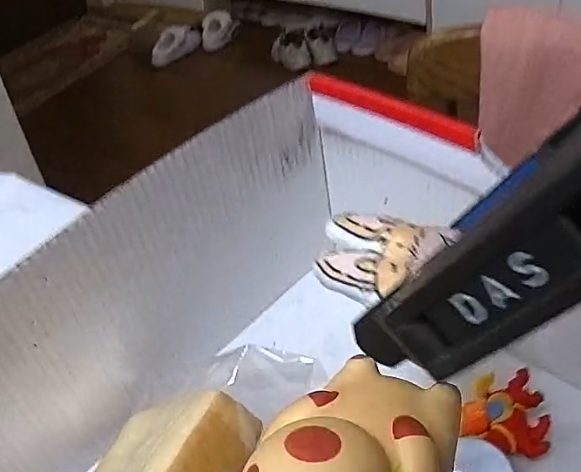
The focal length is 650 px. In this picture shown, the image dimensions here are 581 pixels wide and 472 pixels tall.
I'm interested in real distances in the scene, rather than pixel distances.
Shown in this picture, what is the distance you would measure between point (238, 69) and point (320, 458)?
221.3 cm

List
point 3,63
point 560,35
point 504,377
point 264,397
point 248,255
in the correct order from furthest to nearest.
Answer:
point 3,63 > point 560,35 > point 248,255 > point 504,377 > point 264,397

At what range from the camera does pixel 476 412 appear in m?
0.25

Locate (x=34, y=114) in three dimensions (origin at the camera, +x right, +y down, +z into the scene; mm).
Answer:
(-931, -463, 2237)

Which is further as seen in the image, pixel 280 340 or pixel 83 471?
pixel 280 340

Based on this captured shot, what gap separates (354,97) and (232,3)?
2.37 metres

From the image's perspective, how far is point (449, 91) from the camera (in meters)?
0.53

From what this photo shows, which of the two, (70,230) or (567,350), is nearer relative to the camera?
(70,230)

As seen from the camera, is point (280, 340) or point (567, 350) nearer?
point (567, 350)

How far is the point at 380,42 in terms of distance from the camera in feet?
6.98

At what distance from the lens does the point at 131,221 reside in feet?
0.80

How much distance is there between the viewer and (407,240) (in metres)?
0.20

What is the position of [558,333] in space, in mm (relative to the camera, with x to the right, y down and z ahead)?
(111, 38, 252)

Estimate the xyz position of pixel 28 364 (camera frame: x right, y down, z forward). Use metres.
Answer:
(-0.098, 0.045, 0.227)

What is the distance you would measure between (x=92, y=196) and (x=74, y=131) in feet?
1.41

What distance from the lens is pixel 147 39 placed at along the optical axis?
2.45m

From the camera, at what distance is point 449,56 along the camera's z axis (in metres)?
0.51

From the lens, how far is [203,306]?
0.29 meters

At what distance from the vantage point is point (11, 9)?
2.58m

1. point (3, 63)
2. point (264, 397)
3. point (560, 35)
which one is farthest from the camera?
point (3, 63)

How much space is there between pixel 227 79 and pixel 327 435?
7.029 feet

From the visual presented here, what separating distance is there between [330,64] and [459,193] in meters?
1.98

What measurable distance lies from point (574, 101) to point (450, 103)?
0.384ft
